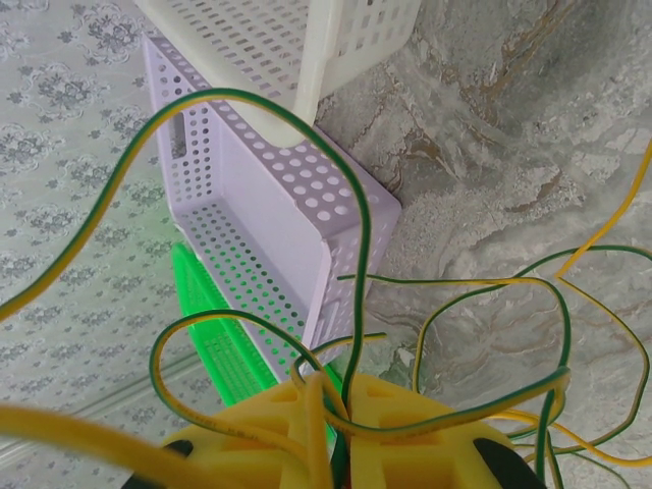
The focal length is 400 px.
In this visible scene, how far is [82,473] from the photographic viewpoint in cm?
76.4

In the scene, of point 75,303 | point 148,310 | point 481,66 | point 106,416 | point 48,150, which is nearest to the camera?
point 481,66

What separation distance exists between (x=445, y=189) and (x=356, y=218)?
0.206ft

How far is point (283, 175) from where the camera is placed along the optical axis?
0.940 ft

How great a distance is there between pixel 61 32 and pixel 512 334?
516 mm

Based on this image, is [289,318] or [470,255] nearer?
[470,255]

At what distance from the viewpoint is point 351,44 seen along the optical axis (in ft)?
0.624

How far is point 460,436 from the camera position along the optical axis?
0.064 metres

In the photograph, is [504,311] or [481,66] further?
[504,311]

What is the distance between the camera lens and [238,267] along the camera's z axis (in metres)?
0.533

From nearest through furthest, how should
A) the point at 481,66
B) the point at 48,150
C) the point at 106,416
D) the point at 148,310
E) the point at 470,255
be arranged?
the point at 481,66 < the point at 470,255 < the point at 48,150 < the point at 148,310 < the point at 106,416

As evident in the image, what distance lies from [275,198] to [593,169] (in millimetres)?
339

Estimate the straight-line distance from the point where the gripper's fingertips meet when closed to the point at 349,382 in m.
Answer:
0.010

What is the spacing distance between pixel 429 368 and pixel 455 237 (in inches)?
5.35

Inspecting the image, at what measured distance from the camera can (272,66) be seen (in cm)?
24.3

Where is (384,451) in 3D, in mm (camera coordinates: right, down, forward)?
(9, 31, 60)

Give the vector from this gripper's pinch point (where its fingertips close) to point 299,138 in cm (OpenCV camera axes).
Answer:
(-1.5, -8.8, 10.2)

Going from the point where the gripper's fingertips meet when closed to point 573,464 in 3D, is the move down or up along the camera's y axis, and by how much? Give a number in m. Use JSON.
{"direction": "down", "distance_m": 0.109}

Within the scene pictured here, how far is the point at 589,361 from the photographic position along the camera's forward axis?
225 mm

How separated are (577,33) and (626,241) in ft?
0.326

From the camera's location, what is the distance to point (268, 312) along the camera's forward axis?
0.492m

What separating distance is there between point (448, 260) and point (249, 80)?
18.0cm

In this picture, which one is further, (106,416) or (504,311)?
(106,416)

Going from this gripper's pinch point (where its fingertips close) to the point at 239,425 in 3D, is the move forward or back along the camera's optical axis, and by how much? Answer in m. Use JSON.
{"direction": "back", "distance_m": 0.025}

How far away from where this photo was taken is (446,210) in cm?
27.1

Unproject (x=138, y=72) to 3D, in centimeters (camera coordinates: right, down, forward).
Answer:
(-23.3, -21.2, 48.5)

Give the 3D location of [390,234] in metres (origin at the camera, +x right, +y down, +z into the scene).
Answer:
(0.051, -0.008, 0.320)
